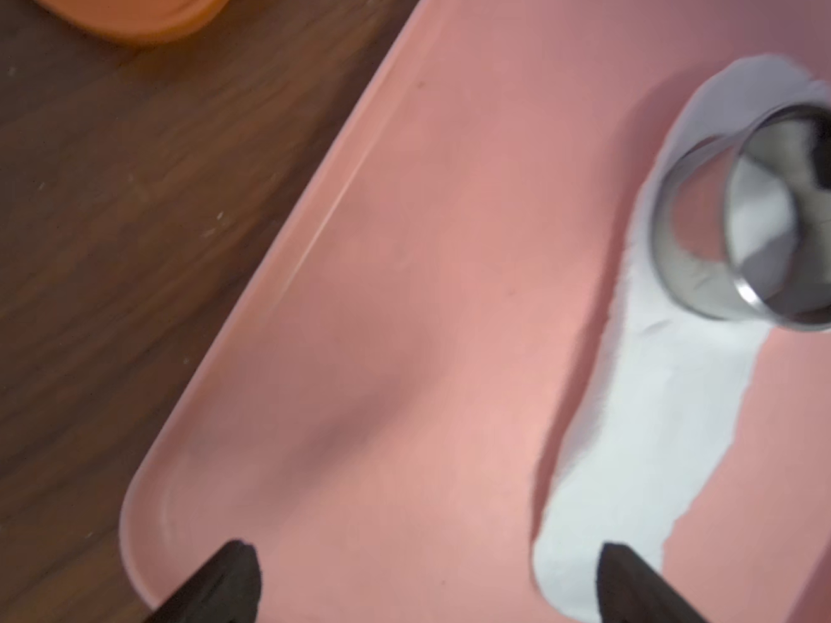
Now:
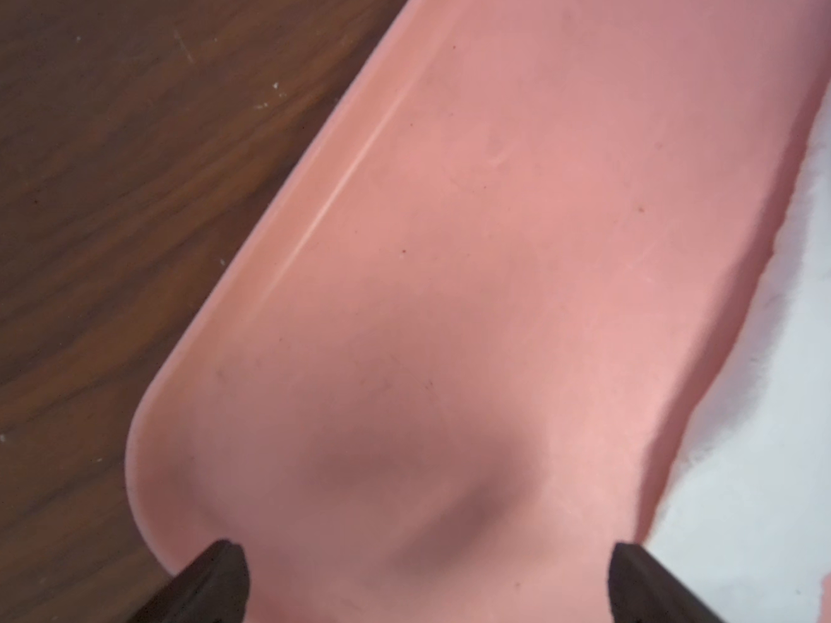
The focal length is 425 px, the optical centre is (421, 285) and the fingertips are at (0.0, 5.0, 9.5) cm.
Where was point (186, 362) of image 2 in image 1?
[169, 441]
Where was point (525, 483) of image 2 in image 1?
[442, 506]
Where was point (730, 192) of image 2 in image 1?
[573, 276]
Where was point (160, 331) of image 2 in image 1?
[136, 424]
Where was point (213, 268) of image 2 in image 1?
[178, 367]
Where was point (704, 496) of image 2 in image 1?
[572, 499]
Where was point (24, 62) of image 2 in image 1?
out of view
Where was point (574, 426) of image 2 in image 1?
[476, 459]
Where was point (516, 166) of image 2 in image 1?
[416, 268]
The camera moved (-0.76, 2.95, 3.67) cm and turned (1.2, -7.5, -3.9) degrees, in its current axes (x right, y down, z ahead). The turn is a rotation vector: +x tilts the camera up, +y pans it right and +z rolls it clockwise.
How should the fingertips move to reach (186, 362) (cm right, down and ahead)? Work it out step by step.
In image 1: (169, 441)
Lens distortion: small, but non-square pixels can throw off triangulation
Depth ~ 12.0 cm
Right of the camera ~ -6.7 cm
Down from the camera ~ 2.0 cm
From the fingertips = (right, down, depth) - fingertips = (-6.7, 2.0, 12.0) - (0.0, 5.0, 9.5) = (-6.7, -3.0, 2.5) cm
Between the fingers? no
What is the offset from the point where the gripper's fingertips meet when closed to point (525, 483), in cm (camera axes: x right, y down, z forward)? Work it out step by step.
In image 1: (442, 506)
Lens distortion: small
Corrected for the turn = (442, 506) rotated by (-1.2, 7.5, 3.9) degrees = (483, 523)
Disparity in x = 483 - 525 = -42 px
Pixels from centre = 483 - 421 = 62 px
Depth = (focal length * move right - pixels from centre * move ahead) / disparity = (425 * (-0.76) - 62 * 3.67) / (-42) = (-323 - 227.54) / (-42) = -550.54 / (-42) = 13.1 cm
Right of the camera ~ 3.2 cm
Down from the camera ~ 5.7 cm
From the fingertips = (right, down, depth) - fingertips = (3.2, 5.7, 13.1) - (0.0, 5.0, 9.5) = (3.2, 0.7, 3.6) cm
Between the fingers? no
